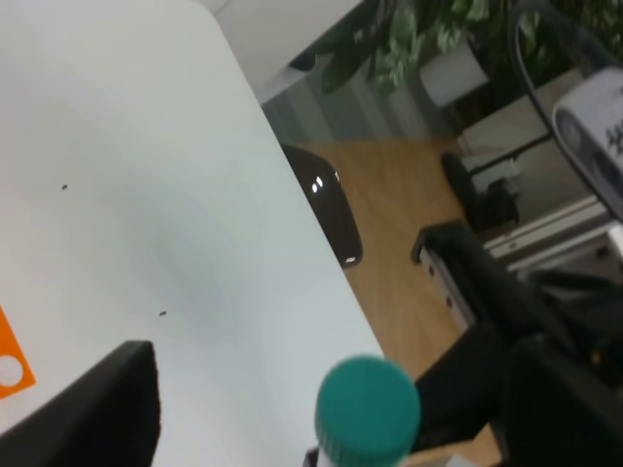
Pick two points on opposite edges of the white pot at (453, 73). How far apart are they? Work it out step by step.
Physical size ~ 29.3 cm
Edges: (440, 54), (463, 95)
Apparent size = sqrt((463 - 440)**2 + (95 - 54)**2) = 47 px
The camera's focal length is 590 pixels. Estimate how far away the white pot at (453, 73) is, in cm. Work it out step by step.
Distance from the camera = focal length * physical size / apparent size = 590 * 29.3 / 47 = 367.8 cm
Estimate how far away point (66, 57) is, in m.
0.444
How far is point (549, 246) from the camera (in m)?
3.368
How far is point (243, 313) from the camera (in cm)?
47.3
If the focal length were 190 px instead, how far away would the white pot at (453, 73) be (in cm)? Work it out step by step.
Distance from the camera = focal length * physical size / apparent size = 190 * 29.3 / 47 = 118.4 cm
